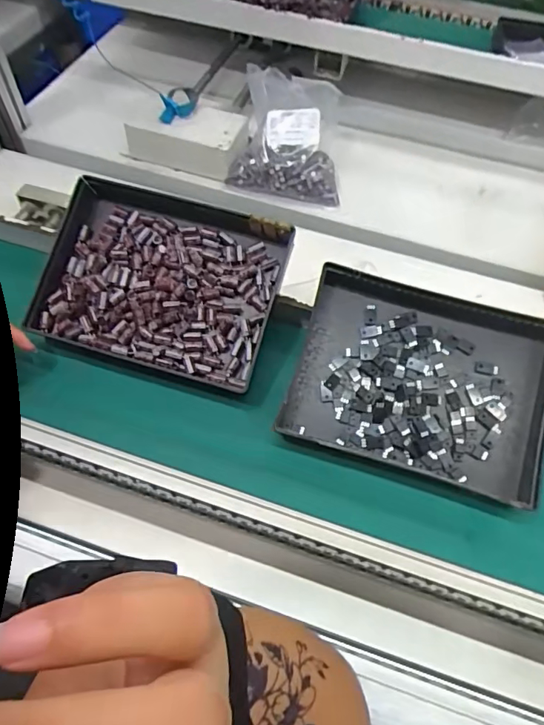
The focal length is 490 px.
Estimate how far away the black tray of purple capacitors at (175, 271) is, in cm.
48.6
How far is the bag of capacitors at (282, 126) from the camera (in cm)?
80.5
